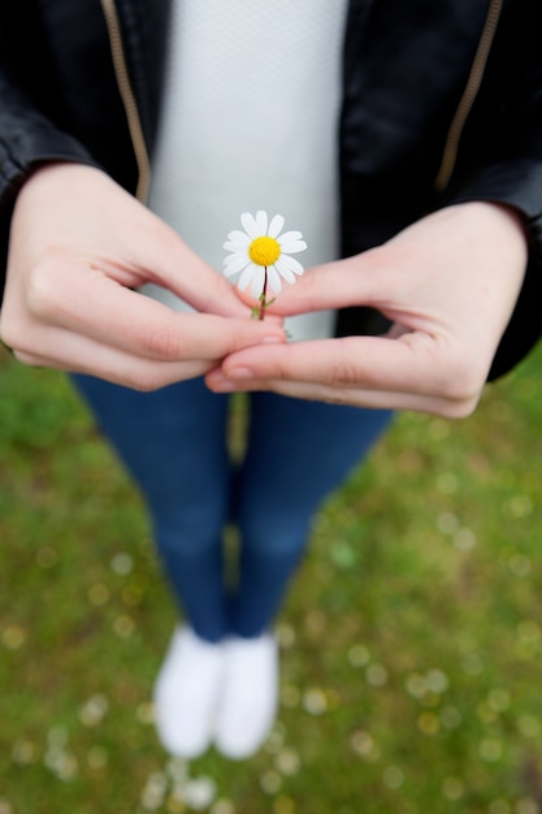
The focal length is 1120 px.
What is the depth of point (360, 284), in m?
0.912
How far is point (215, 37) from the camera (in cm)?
93.4
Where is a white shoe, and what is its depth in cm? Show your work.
Pixel: (189, 693)
Edges: (181, 756), (195, 635)
Size in the image = √((195 - 181)² + (756 - 635)²) = 122 px
Real size ≈ 18.0 cm
Distance = focal length × real size / size in the image = 1120 × 18.0 / 122 = 165.2 cm
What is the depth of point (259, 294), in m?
0.905
